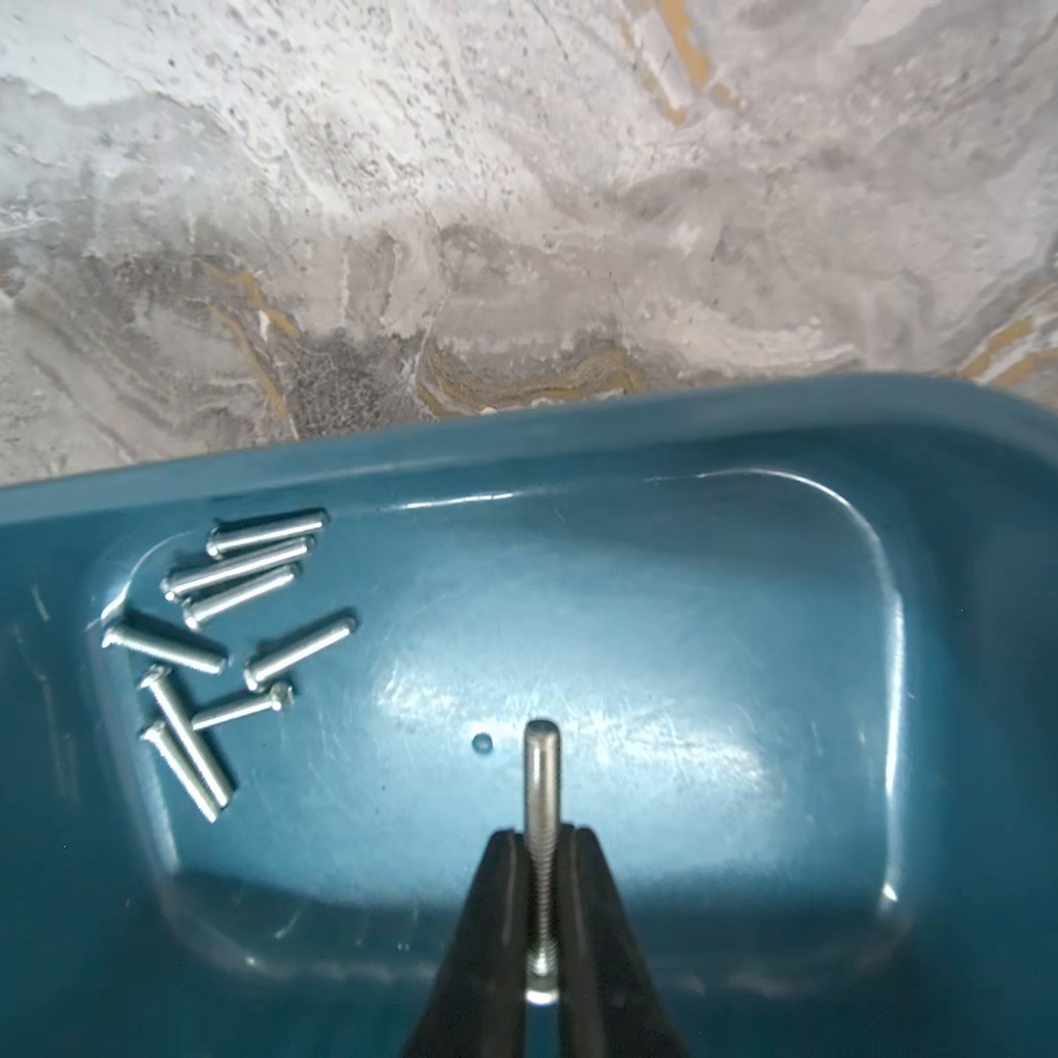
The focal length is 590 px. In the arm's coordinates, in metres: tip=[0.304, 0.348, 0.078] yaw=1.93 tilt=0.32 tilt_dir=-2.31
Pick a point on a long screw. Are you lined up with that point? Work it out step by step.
Long screw: pixel (542, 747)
Spot straight below the gripper: (588, 685)
Error right in the picture ≈ -0.002 m
Error up in the picture ≈ 0.019 m (as if seen from straight overhead; perspective puts the point's pixel below the landing spot)
Picture right, in the arm's axes = (cos(yaw), sin(yaw)) = (cos(1.93), sin(1.93)) = (-0.352, 0.936)
Picture up, in the arm's axes = (-sin(yaw), cos(yaw)) = (-0.936, -0.352)
Move = error right · picture right + error up · picture up = -0.002 · (-0.352, 0.936) + 0.019 · (-0.936, -0.352) = (-0.017, -0.009) m
Goal = tip + move = (0.304, 0.348) + (-0.017, -0.009) = (0.287, 0.339) m
Distance to move = √((-0.017)² + (-0.009)²) = 0.019 m
Lined up (within 0.02 m)? 0.019 < 0.02, so yes
